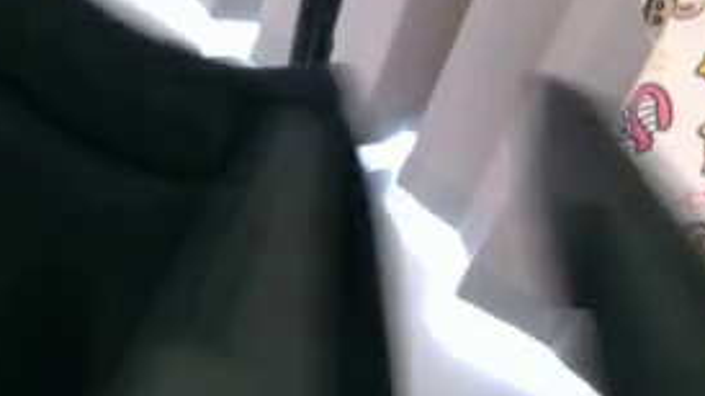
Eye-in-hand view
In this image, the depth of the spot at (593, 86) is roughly 1104 millimetres.
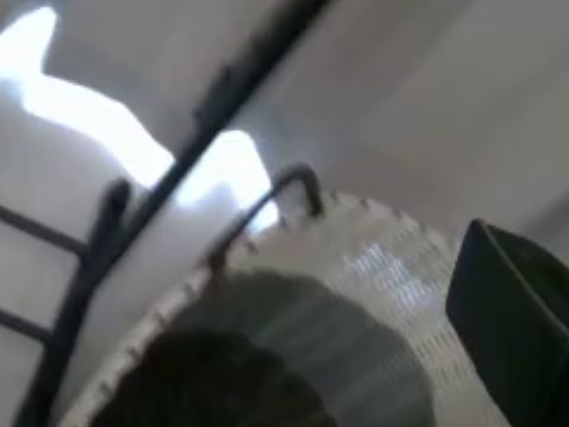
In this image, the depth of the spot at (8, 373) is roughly 911 millimetres.
